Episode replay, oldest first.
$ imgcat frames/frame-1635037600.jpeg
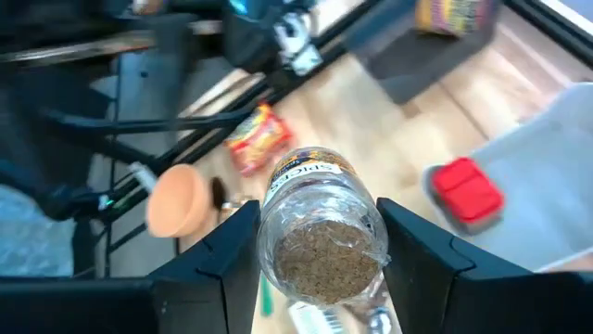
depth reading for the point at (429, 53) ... 0.48 m.
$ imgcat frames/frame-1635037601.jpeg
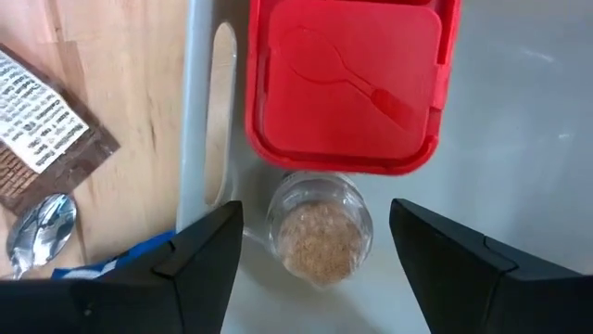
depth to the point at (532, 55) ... 0.14 m.
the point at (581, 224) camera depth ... 0.15 m.
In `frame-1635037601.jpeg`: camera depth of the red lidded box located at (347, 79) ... 0.07 m.
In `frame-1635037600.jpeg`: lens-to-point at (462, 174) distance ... 0.32 m.
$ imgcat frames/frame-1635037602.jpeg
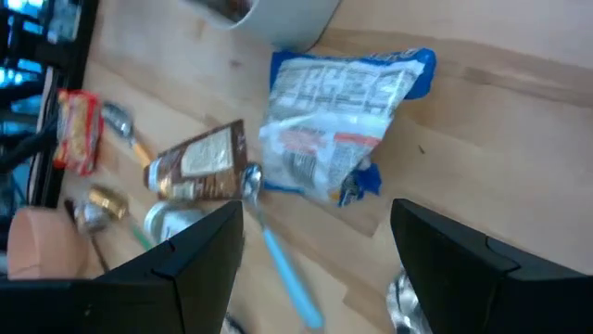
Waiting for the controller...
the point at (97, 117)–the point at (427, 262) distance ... 0.53 m.
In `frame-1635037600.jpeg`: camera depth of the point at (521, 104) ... 0.39 m.
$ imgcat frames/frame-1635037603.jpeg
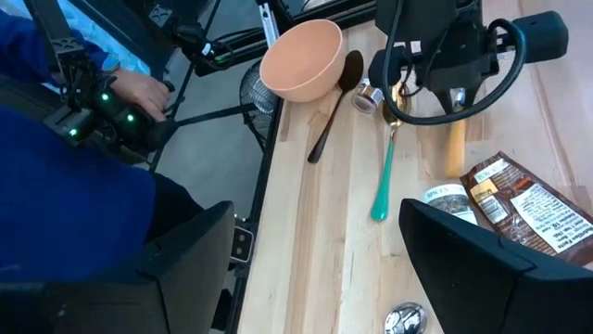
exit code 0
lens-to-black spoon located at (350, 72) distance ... 0.50 m.
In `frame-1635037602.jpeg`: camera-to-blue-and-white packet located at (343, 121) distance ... 0.17 m.
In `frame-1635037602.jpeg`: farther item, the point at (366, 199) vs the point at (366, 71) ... The point at (366, 199).
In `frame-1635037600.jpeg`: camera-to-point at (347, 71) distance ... 0.57 m.
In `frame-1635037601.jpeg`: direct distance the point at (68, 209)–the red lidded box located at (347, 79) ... 0.18 m.
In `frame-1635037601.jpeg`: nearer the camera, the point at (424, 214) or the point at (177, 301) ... The point at (177, 301).
